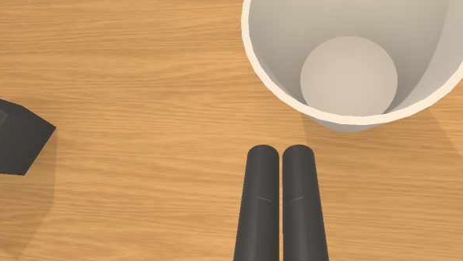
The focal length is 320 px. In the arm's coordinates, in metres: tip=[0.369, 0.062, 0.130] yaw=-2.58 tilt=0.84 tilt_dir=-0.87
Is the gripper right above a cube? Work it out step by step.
Cube: at (19, 138)
Spot straight below the gripper: (307, 184)
Error right in the picture ≈ -0.176 m
Error up in the picture ≈ 0.029 m
Picture right, in the arm's axes = (cos(yaw), sin(yaw)) = (cos(-2.58), sin(-2.58)) = (-0.846, -0.533)
Picture up, in the arm's axes = (-sin(yaw), cos(yaw)) = (0.533, -0.846)
Move = error right × picture right + error up × picture up = -0.176 × (-0.846, -0.533) + 0.029 × (0.533, -0.846) = (0.164, 0.069) m
Target = tip + move = (0.369, 0.062) + (0.164, 0.069) = (0.533, 0.131) m
Length of the move = √(0.164² + 0.069²) = 0.178 m
Lined up (within 0.02 m)? 0.178 ≥ 0.02, so no
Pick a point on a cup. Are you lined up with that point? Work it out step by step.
Cup: at (363, 20)
Spot straight below the gripper: (307, 184)
Error right in the picture ≈ 0.037 m
Error up in the picture ≈ 0.090 m
Picture right, in the arm's axes = (cos(yaw), sin(yaw)) = (cos(-2.58), sin(-2.58)) = (-0.846, -0.533)
Picture up, in the arm's axes = (-sin(yaw), cos(yaw)) = (0.533, -0.846)
Move = error right × picture right + error up × picture up = 0.037 × (-0.846, -0.533) + 0.090 × (0.533, -0.846) = (0.017, -0.096) m
Target = tip + move = (0.369, 0.062) + (0.017, -0.096) = (0.386, -0.034) m
Length of the move = √(0.017² + (-0.096)²) = 0.097 m
Lined up (within 0.02 m)? 0.097 ≥ 0.02, so no
